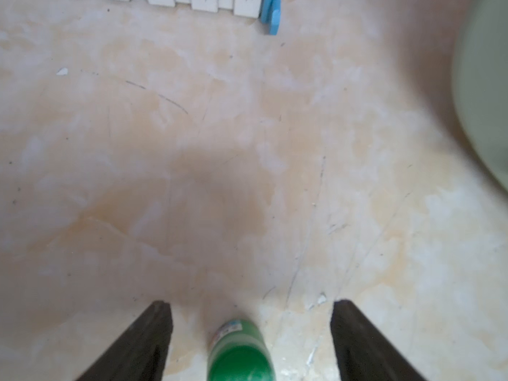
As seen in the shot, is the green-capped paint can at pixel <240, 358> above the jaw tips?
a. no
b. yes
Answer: a
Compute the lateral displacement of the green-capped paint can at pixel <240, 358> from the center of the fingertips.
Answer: Left by 0.4 cm
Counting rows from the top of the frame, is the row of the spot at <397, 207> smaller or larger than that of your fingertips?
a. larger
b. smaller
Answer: b
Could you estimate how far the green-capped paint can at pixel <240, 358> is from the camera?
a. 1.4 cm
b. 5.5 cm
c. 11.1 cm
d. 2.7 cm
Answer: c
